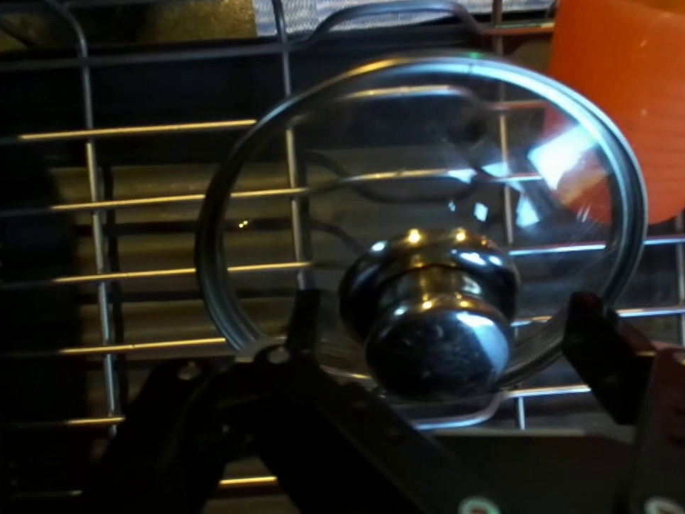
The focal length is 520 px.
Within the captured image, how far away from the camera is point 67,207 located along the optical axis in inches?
8.85

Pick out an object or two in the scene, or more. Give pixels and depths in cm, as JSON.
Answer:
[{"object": "lid", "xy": [419, 207], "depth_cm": 23.7}]

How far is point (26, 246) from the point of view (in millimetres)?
235

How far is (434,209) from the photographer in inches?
9.31

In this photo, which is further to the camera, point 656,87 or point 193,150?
point 193,150

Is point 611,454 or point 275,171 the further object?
point 275,171

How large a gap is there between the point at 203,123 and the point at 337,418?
0.169 metres

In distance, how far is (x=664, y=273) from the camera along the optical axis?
238mm

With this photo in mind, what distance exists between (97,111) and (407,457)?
0.215 m

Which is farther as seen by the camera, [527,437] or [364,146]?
[364,146]

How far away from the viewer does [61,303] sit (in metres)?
0.235

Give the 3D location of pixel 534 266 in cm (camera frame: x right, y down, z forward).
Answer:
(8.4, 0.4, 23.0)

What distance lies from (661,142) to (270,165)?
15.1 centimetres

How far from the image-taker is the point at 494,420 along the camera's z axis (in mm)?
234

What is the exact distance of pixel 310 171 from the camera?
0.770 ft

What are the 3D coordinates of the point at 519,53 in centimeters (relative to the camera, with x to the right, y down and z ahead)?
(7.7, -8.9, 22.9)

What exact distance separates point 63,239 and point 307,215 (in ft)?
0.358

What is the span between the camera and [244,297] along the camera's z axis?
239mm
